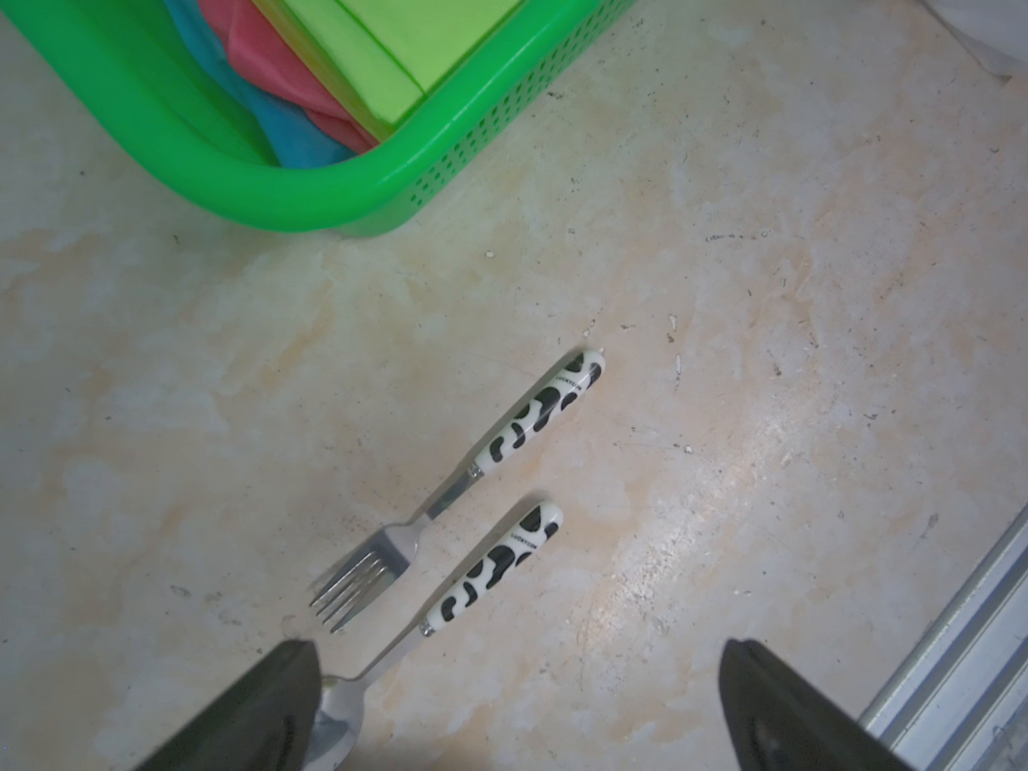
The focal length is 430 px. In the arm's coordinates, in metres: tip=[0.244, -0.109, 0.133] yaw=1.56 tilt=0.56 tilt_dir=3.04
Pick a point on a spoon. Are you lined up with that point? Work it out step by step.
Spoon: pixel (489, 571)
Going straight down, the gripper lands at: (489, 532)
Error right in the image ~ 0.000 m
Error up in the image ~ -0.015 m
Image right, in the arm's axes = (cos(yaw), sin(yaw)) = (cos(1.56), sin(1.56)) = (0.011, 1.000)
Image up, in the arm's axes = (-sin(yaw), cos(yaw)) = (-1.000, 0.011)
Move = error right * image right + error up * image up = 0.000 * (0.011, 1.000) + (-0.015) * (-1.000, 0.011) = (0.015, 0.000) m
Target = tip + move = (0.244, -0.109) + (0.015, 0.000) = (0.259, -0.109) m
Distance to move = sqrt(0.015**2 + 0.000**2) = 0.015 m
Lined up (within 0.02 m)? 0.015 < 0.02, so yes
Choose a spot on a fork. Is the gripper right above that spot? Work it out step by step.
Fork: pixel (502, 441)
Going straight down, the gripper lands at: (489, 532)
Error right in the image ~ 0.007 m
Error up in the image ~ 0.042 m
Image right, in the arm's axes = (cos(yaw), sin(yaw)) = (cos(1.56), sin(1.56)) = (0.011, 1.000)
Image up, in the arm's axes = (-sin(yaw), cos(yaw)) = (-1.000, 0.011)
Move = error right * image right + error up * image up = 0.007 * (0.011, 1.000) + 0.042 * (-1.000, 0.011) = (-0.042, 0.007) m
Target = tip + move = (0.244, -0.109) + (-0.042, 0.007) = (0.202, -0.102) m
Distance to move = sqrt((-0.042)**2 + 0.007**2) = 0.043 m
Lined up (within 0.02 m)? 0.043 >= 0.02, so no
